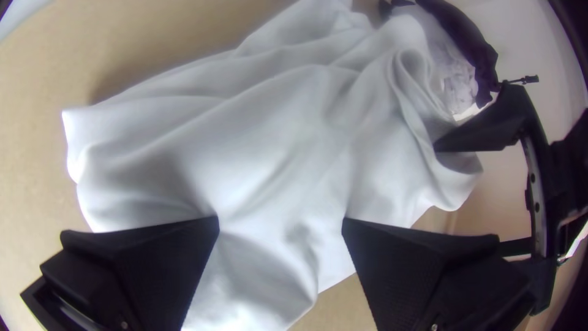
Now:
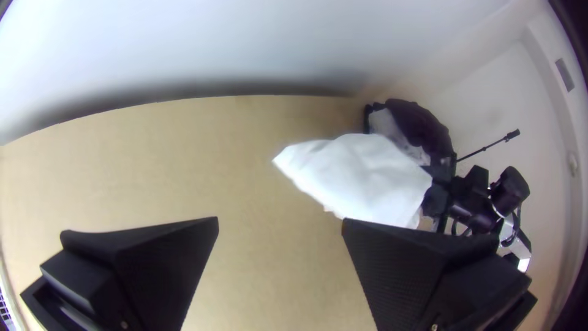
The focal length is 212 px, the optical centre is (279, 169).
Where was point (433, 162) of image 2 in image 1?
[480, 93]
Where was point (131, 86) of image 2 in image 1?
out of view
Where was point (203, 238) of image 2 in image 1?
on the gripper
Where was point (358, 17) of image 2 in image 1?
out of view
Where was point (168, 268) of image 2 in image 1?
on the gripper
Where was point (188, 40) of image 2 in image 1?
out of view
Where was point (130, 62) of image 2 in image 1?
out of view
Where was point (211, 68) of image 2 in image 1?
out of view
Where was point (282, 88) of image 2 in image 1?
out of view
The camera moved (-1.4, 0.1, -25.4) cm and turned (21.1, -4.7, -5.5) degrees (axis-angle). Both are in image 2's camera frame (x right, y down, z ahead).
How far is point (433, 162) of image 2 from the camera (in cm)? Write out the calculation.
Same point in image 1: (480, 93)
Lens distortion: too large to triangulate
Depth by eye ≈ 50.9 cm
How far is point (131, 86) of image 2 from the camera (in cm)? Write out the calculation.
Same point in image 1: out of view, so can't triangulate
Depth by eye ≈ 37.0 cm
